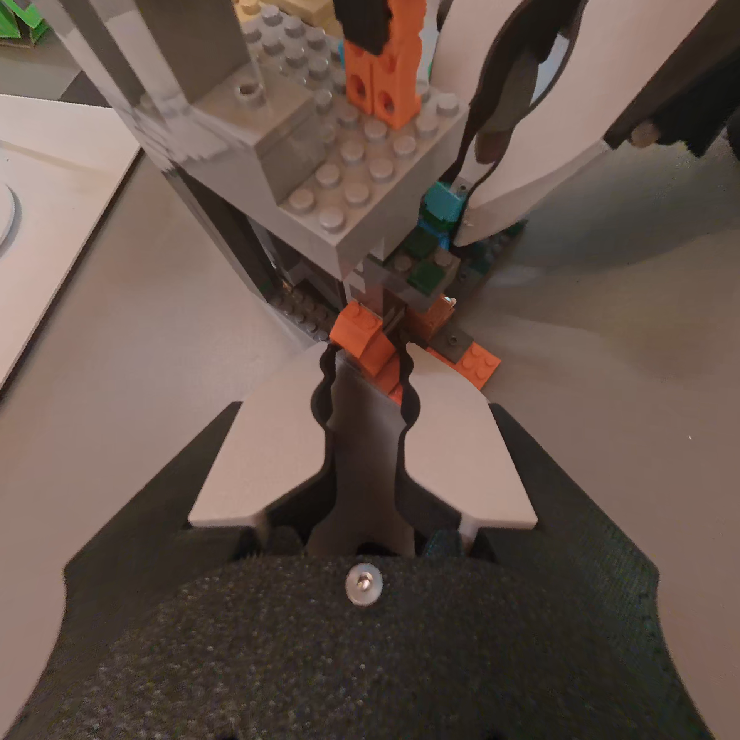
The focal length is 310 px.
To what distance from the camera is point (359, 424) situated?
14.7 cm

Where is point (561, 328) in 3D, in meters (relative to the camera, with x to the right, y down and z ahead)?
(0.098, -0.021, 0.159)

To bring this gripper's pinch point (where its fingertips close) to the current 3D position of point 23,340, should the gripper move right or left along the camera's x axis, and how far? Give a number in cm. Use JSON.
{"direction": "left", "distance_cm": 17.5}

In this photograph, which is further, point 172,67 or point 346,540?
point 346,540

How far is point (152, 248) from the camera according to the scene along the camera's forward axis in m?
0.179

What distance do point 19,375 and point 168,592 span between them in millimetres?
182

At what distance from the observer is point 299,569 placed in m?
0.051

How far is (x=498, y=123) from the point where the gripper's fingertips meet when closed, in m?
0.109

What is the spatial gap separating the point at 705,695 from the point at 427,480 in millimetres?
151

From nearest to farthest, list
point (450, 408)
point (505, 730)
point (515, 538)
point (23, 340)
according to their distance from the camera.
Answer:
1. point (505, 730)
2. point (515, 538)
3. point (450, 408)
4. point (23, 340)

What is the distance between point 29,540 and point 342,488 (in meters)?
0.136

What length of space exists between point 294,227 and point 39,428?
17.4cm

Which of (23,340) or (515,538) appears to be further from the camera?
(23,340)

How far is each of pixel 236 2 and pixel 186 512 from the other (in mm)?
123

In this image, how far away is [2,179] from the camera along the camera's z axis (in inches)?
7.53

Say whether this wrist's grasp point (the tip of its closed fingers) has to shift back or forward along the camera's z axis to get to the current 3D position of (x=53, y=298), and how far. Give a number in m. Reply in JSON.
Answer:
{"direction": "forward", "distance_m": 0.024}

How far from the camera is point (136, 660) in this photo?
0.134ft

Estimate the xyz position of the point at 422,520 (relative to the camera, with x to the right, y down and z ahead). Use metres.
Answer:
(0.012, 0.034, 0.071)

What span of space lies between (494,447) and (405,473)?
25mm

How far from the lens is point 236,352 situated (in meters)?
0.159

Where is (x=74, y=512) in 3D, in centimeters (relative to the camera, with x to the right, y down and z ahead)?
(-13.0, 6.3, 13.7)

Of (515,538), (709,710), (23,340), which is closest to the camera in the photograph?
(515,538)

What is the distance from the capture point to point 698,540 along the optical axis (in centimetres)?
12.9

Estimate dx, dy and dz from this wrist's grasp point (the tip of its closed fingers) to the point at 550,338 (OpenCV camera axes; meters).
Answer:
(0.093, -0.007, 0.014)

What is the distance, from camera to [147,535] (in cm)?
5.8

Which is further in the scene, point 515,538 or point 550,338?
point 550,338

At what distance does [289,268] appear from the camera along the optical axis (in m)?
0.136
